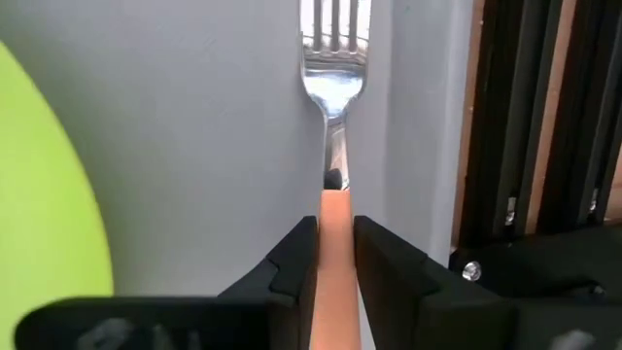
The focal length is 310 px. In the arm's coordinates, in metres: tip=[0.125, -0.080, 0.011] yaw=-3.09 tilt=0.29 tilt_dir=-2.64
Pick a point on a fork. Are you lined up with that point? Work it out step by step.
Fork: at (335, 23)
Going straight down, the gripper lands at: (339, 226)
Gap right in the image ≈ 0.003 m
Gap up in the image ≈ 0.069 m
Image right, in the arm's axes = (cos(yaw), sin(yaw)) = (cos(-3.09), sin(-3.09)) = (-0.999, -0.052)
Image up, in the arm's axes = (-sin(yaw), cos(yaw)) = (0.052, -0.999)
Move = gap right × image right + gap up × image up = 0.003 × (-0.999, -0.052) + 0.069 × (0.052, -0.999) = (0.001, -0.069) m
New position = tip + move = (0.125, -0.080) + (0.001, -0.069) = (0.126, -0.149) m
Length of the move = √(0.001² + (-0.069)²) = 0.069 m
Lined up (within 0.02 m)? 0.069 ≥ 0.02, so no
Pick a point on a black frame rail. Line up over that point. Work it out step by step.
Black frame rail: at (521, 20)
Going straight down, the gripper lands at: (339, 226)
Gap right in the image ≈ 0.080 m
Gap up in the image ≈ 0.074 m
Image right, in the arm's axes = (cos(yaw), sin(yaw)) = (cos(-3.09), sin(-3.09)) = (-0.999, -0.052)
Image up, in the arm's axes = (-sin(yaw), cos(yaw)) = (0.052, -0.999)
Move = gap right × image right + gap up × image up = 0.080 × (-0.999, -0.052) + 0.074 × (0.052, -0.999) = (-0.076, -0.078) m
New position = tip + move = (0.125, -0.080) + (-0.076, -0.078) = (0.049, -0.158) m
Length of the move = √((-0.076)² + (-0.078)²) = 0.109 m
Lined up to begin with (within 0.02 m)? 0.109 ≥ 0.02, so no
